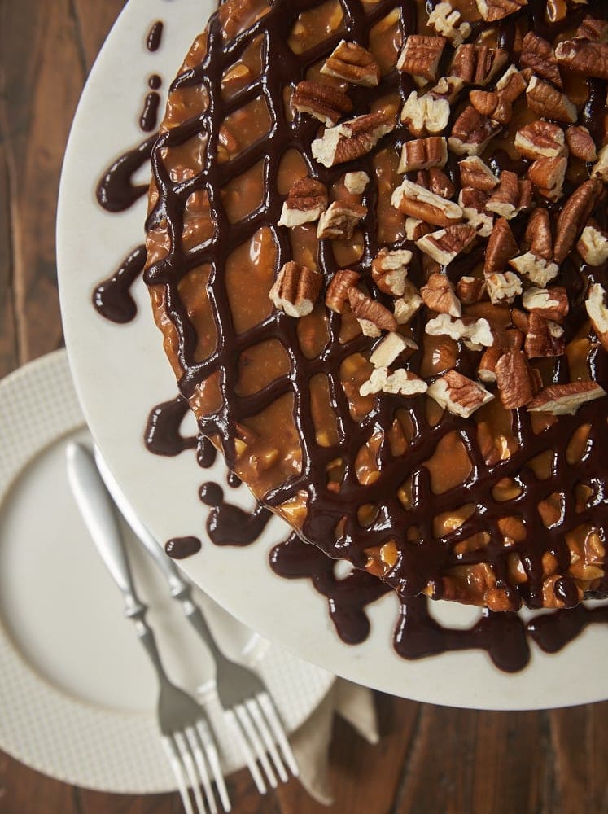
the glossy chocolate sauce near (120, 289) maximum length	3.1 centimetres
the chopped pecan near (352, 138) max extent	3.0 centimetres
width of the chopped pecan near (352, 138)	1.3 centimetres
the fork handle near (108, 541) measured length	11.0 centimetres
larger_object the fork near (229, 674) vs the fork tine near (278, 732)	The fork
